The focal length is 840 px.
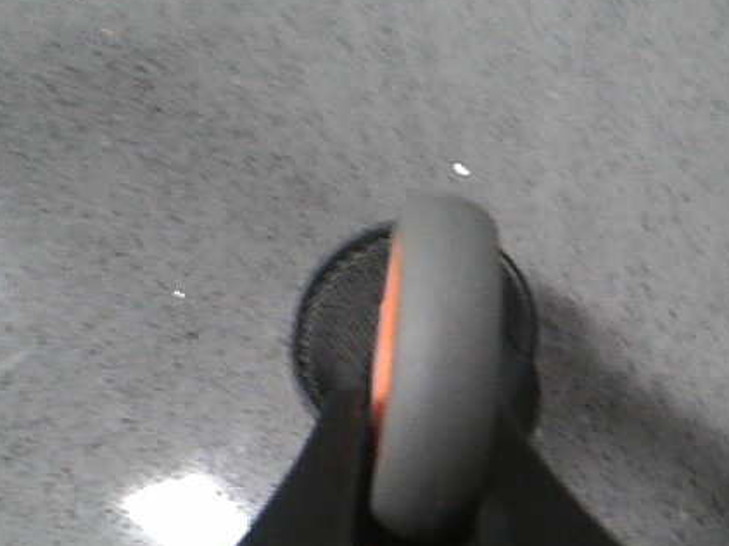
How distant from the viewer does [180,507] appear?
0.399 meters

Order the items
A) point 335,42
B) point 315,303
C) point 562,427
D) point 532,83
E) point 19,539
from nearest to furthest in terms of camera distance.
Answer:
point 315,303 → point 562,427 → point 19,539 → point 532,83 → point 335,42

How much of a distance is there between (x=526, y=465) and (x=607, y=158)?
1.167 feet

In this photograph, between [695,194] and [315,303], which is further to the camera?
[695,194]

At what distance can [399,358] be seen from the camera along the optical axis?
3.06 inches

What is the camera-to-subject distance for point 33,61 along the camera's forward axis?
1.742 ft

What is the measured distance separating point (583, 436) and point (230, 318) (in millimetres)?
180

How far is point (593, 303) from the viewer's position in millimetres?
394

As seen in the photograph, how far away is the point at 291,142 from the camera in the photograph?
18.35 inches

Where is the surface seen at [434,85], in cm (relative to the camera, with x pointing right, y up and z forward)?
(3.9, 10.4, 46.1)

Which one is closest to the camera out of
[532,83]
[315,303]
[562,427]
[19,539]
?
[315,303]

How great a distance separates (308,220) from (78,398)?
0.467 ft

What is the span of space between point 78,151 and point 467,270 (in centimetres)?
45.5

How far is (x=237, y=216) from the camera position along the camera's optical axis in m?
0.454

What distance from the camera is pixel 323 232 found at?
17.29 inches

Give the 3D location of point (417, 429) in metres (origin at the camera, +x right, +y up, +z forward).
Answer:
(0.005, -0.014, 0.076)

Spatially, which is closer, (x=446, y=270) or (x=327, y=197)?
(x=446, y=270)

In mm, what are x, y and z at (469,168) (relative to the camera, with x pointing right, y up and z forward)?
(54, 54, 435)

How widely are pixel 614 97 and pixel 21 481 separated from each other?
1.145ft

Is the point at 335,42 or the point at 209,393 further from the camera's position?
the point at 335,42

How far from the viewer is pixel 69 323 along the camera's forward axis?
45.0 cm

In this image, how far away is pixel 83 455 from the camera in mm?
419

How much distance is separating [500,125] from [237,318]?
169 mm
